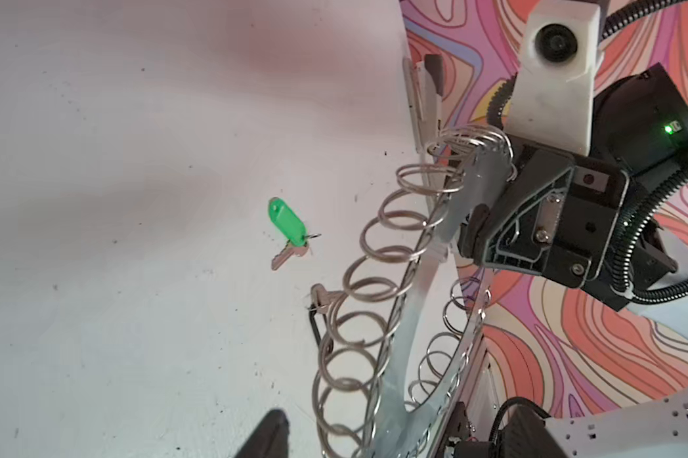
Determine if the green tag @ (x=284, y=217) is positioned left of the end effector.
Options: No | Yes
Yes
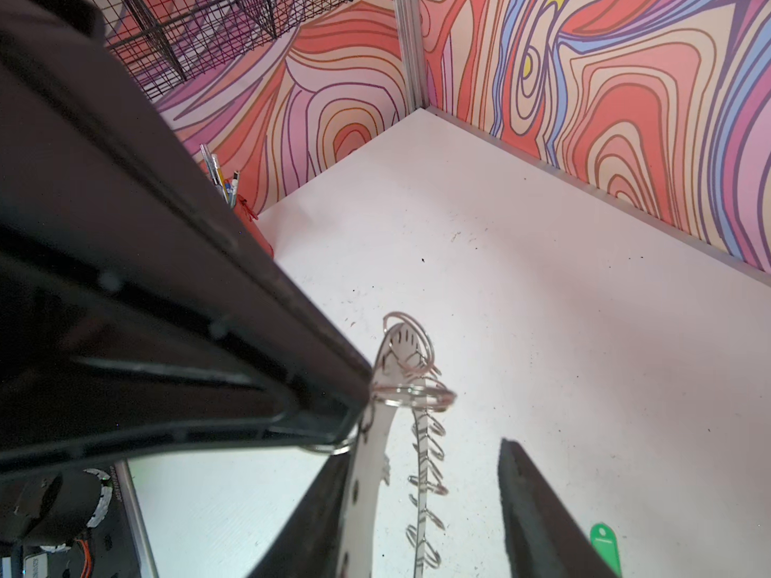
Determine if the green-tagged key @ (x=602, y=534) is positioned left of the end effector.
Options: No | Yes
No
